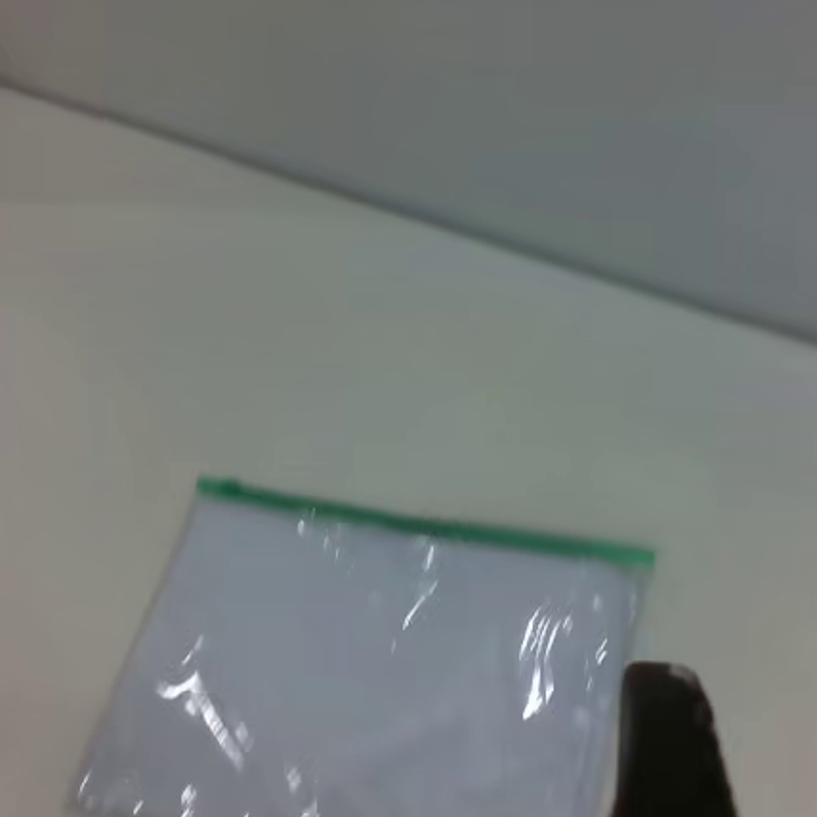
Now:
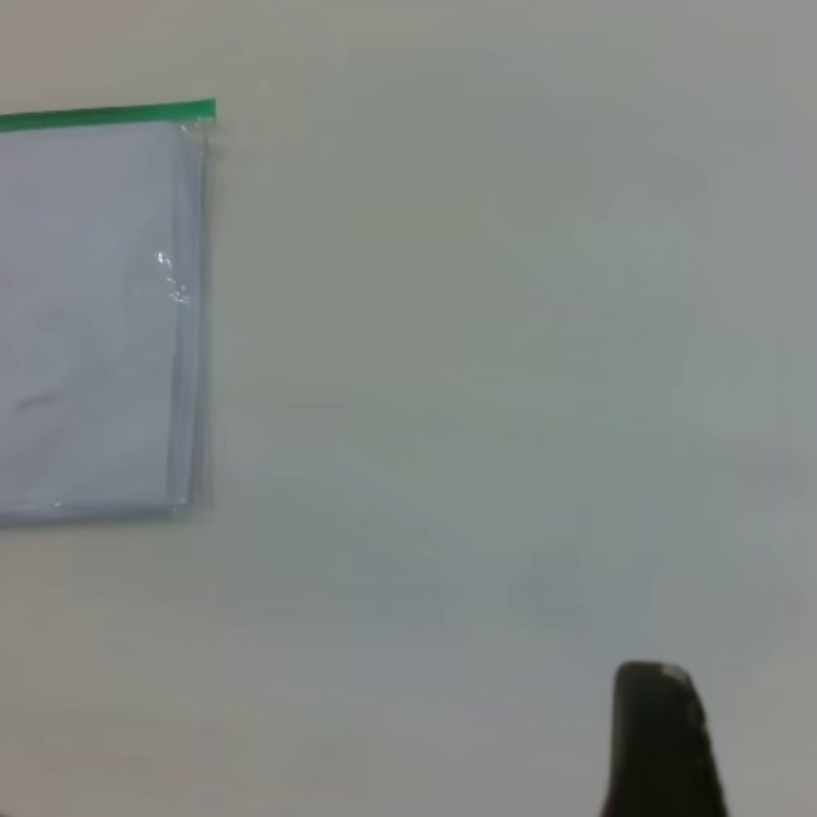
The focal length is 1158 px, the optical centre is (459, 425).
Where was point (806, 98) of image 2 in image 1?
out of view
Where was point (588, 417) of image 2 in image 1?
out of view
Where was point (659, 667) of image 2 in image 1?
on the gripper
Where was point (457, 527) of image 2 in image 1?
out of view
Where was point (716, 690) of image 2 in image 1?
out of view
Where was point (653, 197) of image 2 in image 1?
out of view
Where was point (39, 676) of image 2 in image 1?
out of view
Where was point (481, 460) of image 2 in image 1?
out of view
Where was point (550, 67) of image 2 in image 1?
out of view
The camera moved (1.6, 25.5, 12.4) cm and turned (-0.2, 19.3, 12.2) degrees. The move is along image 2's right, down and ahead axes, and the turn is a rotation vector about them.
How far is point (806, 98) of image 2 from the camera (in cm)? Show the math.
Same point in image 1: out of view, so can't triangulate
Depth ≈ 64.6 cm
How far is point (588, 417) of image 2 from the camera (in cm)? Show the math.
Same point in image 1: out of view, so can't triangulate
Depth ≈ 53.2 cm
